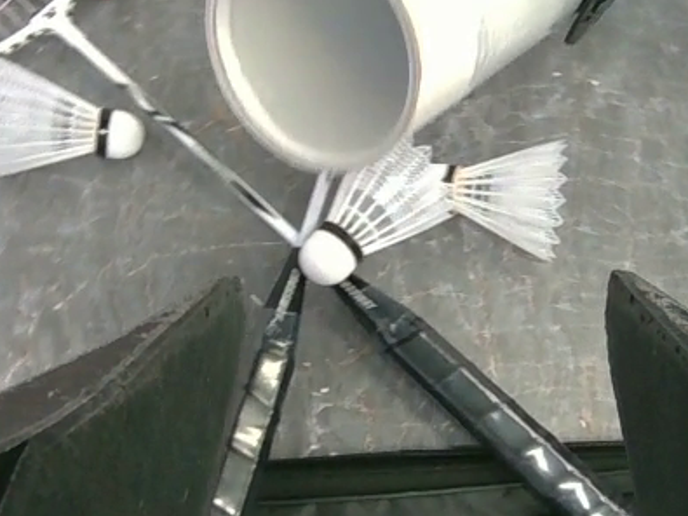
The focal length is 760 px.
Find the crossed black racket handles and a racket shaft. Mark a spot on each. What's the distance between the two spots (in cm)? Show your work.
Crossed black racket handles: at (485, 394), depth ≈ 34.9 cm
Racket shaft: at (100, 60), depth ≈ 41.5 cm
Difference in the image plane ≈ 26.7 cm
Depth difference = 41.5 - 34.9 = 6.6 cm
Distance = √(difference in the image plane² + depth difference²) = √(26.7² + 6.6²) = 27.5 cm
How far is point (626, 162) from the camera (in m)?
0.444
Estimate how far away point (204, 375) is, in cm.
12.0
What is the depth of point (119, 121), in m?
0.401
